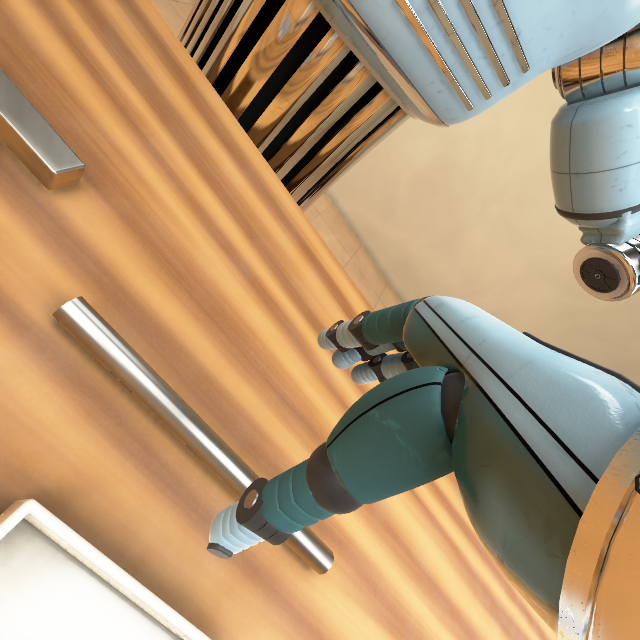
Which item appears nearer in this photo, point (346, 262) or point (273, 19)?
point (273, 19)

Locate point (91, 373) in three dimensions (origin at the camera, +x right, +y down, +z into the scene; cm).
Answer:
(-11.9, 2.8, 17.7)

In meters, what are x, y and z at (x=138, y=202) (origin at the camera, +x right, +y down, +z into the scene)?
(-0.123, -0.080, 0.231)

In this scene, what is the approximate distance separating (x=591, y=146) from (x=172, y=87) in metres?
0.473

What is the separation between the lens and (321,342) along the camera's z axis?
18.1cm

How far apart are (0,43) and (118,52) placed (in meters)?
0.082

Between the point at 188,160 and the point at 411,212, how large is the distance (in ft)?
5.893

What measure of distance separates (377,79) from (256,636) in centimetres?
47.4

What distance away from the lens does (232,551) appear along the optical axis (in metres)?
0.109

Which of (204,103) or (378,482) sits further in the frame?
(204,103)

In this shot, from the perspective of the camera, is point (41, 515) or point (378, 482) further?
point (41, 515)

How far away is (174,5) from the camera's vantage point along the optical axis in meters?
1.621

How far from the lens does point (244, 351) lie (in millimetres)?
251

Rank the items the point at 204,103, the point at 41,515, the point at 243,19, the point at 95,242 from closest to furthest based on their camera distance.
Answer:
the point at 41,515, the point at 95,242, the point at 204,103, the point at 243,19

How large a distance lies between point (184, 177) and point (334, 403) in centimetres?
22.2

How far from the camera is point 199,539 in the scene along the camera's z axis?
18.6 cm

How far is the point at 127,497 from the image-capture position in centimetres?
17.0

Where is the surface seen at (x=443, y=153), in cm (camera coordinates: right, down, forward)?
(60.8, -82.0, 168.2)

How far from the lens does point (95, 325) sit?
0.172 metres

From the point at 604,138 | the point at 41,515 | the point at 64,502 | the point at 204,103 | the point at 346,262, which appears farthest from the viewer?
the point at 346,262

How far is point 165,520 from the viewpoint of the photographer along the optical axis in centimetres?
17.8

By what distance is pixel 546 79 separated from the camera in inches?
54.91

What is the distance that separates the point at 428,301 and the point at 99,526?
0.177m
